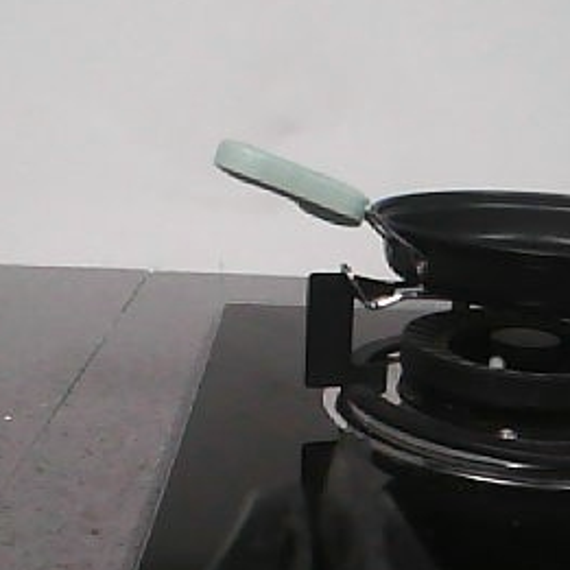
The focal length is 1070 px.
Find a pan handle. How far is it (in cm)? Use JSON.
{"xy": [326, 197], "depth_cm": 40.4}
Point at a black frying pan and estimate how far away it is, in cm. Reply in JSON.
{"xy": [536, 263], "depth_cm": 39.5}
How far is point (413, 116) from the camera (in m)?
0.72
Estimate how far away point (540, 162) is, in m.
0.73
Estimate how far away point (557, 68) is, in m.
0.71
